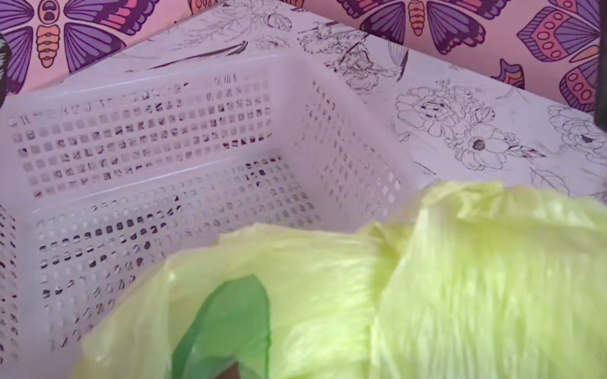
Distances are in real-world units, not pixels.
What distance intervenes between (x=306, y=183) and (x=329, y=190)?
1.24 inches

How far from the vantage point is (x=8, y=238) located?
15.89 inches

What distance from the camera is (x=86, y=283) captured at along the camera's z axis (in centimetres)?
40.2

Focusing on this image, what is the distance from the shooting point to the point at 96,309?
15.12 inches

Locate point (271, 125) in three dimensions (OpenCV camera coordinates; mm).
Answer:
(-37, -70, 530)

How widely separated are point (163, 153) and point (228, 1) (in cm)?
45.3

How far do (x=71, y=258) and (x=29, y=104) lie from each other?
5.15 inches

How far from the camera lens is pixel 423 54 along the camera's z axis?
0.741 metres

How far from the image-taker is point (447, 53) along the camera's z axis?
2.506 ft

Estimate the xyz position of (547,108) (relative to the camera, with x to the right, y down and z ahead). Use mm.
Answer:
(354, -111, 648)

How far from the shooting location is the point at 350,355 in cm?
11.5

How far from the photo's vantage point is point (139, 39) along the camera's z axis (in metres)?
0.746

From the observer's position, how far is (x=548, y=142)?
23.34 inches

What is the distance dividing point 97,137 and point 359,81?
374 mm

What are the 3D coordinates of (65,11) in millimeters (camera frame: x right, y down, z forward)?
(-326, -230, 623)

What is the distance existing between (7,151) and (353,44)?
0.521 meters

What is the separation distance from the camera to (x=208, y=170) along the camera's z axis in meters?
0.506

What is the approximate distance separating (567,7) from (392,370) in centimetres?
68.2
